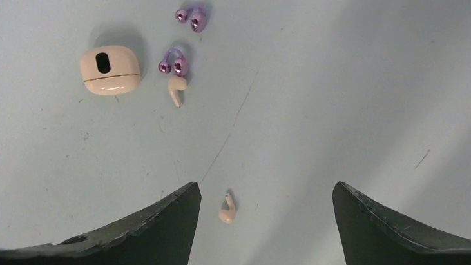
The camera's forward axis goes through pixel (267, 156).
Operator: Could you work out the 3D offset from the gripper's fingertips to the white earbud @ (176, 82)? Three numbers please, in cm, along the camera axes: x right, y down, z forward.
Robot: [-9.1, -9.1, 12.9]
